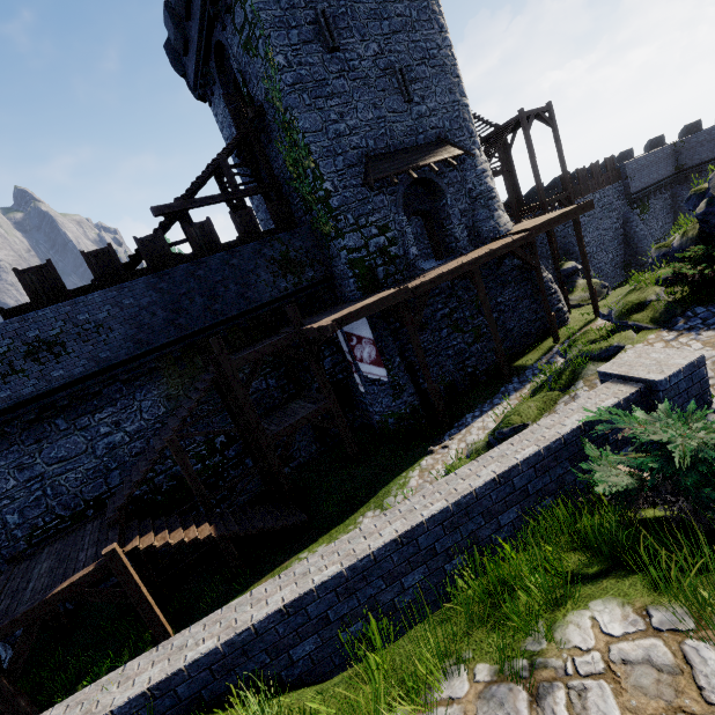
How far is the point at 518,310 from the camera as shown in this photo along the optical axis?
782 inches

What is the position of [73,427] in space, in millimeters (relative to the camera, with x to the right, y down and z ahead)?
(-10277, 2521, 13331)

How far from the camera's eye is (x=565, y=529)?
13.3 feet

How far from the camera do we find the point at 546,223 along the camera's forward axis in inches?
698

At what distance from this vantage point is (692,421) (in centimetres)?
395

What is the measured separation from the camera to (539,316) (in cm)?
2027

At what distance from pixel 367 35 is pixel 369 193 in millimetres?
6806

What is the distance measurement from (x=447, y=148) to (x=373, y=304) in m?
10.1

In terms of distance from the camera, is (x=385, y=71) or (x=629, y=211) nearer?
(x=385, y=71)

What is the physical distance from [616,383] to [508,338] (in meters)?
14.4

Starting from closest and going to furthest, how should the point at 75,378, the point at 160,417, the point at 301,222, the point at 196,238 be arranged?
the point at 75,378, the point at 160,417, the point at 196,238, the point at 301,222

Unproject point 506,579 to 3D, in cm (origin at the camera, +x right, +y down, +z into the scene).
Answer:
(162, 240, 406)

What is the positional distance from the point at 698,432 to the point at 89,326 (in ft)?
52.9

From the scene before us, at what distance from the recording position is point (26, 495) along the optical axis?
12.7m

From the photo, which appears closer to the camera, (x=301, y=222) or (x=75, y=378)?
(x=75, y=378)

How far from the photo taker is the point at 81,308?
42.6 feet

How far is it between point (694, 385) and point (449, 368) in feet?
40.3

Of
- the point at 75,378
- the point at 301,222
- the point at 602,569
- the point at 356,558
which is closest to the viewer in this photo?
the point at 602,569

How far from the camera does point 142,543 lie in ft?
34.0

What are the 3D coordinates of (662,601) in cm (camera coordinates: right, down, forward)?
(233, 186, 287)

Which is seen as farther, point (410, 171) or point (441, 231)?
point (441, 231)

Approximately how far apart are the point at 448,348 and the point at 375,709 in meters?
15.8

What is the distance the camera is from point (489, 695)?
2.73m
